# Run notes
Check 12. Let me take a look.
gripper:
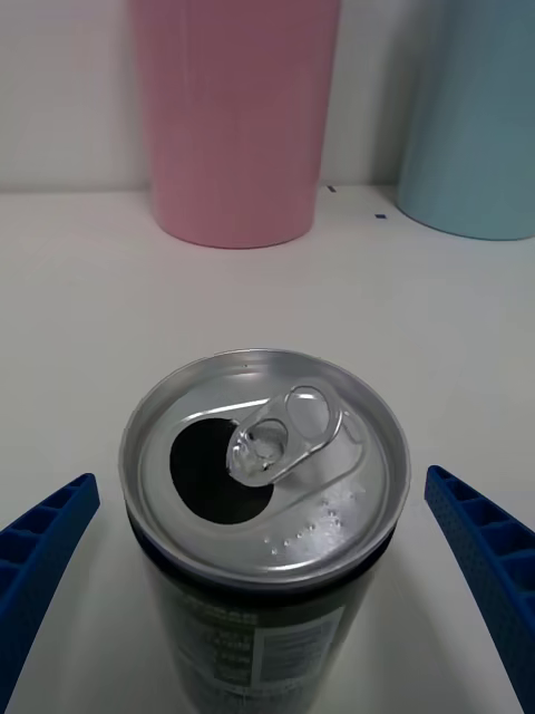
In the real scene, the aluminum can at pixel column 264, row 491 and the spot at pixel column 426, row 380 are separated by 19 cm, point to point.
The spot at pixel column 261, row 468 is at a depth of 8 cm.
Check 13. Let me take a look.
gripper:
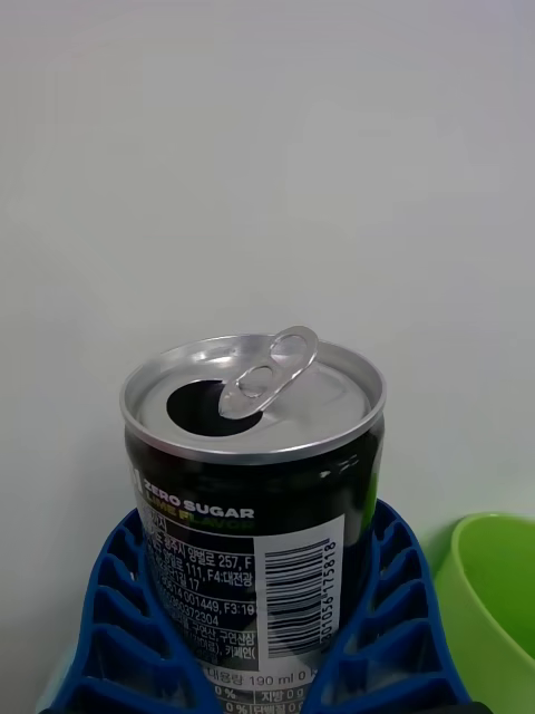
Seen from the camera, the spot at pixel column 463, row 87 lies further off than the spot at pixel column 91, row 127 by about 5 cm.
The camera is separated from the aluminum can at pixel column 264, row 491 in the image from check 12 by 8 cm.
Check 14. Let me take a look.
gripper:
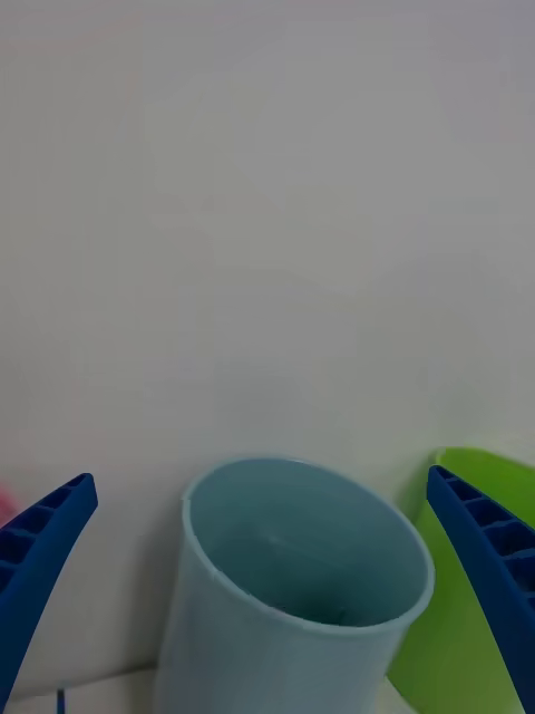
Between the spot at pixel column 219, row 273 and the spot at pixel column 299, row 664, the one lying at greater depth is the spot at pixel column 219, row 273.
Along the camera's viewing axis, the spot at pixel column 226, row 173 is 28 cm out.
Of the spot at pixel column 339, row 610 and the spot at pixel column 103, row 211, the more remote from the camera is the spot at pixel column 339, row 610.
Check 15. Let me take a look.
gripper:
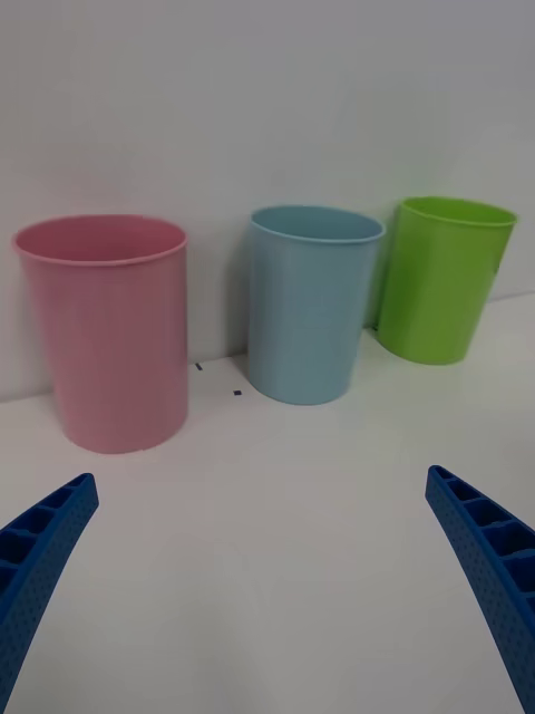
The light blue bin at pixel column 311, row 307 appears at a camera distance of 51 cm.
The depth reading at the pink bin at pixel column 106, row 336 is 41 cm.
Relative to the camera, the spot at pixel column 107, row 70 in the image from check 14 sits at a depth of 24 cm.
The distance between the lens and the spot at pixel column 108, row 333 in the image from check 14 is 29 cm.
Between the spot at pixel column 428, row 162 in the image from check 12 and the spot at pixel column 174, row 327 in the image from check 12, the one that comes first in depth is the spot at pixel column 174, row 327 in the image from check 12.
